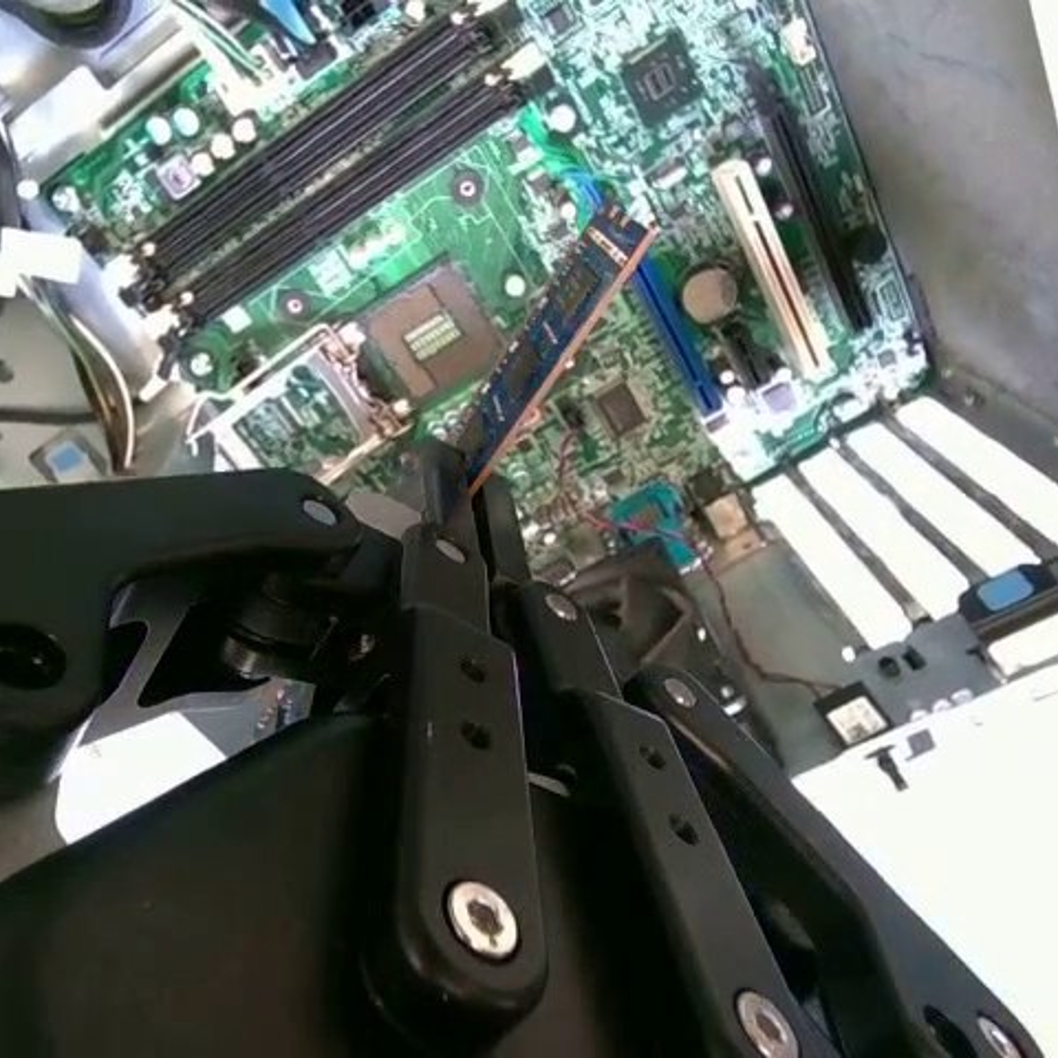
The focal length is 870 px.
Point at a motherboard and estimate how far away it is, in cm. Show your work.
Position in the image: (333, 225)
Endpoints: (201, 390), (846, 116)
Apparent size = √((846 − 201)² + (390 − 116)²) = 701 px
Physical size ≈ 25.1 cm
Distance = focal length × physical size / apparent size = 870 × 25.1 / 701 = 31.2 cm
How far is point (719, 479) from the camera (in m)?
0.35
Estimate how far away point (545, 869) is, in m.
0.08
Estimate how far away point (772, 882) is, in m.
0.10
